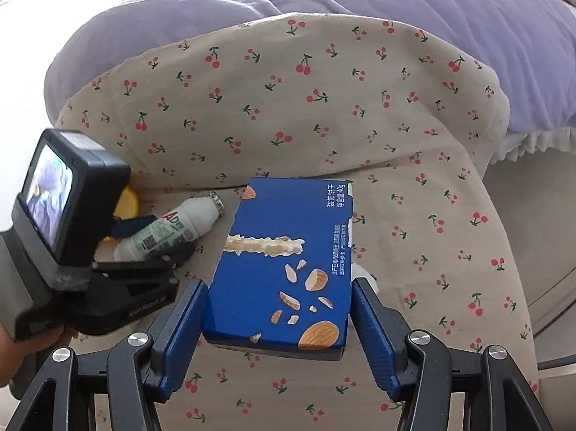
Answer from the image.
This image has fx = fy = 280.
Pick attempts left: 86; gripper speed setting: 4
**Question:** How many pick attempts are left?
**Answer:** There are 86 pick attempts left.

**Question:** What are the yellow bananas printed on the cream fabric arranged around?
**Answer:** The cream fabric is printed with small red cherries, not yellow bananas.

**Question:** Looking at this photo, what's the depth of the blue biscuit box at x=287, y=260? Round it. Answer in a sentence.
**Answer:** From where the picture was taken, the blue biscuit box at x=287, y=260 is about 5 inches away.

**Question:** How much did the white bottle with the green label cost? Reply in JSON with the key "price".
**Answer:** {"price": "can't tell from the photo"}

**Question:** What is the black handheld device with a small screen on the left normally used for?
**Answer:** It looks like a handheld camera, which is normally used for taking video or photos.

**Question:** Grasp planning: width of the blue biscuit box at x=287, y=260? Round it. Answer in a sentence.
**Answer:** A gripper closing on the blue biscuit box at x=287, y=260 needs an opening of about 2 inches.

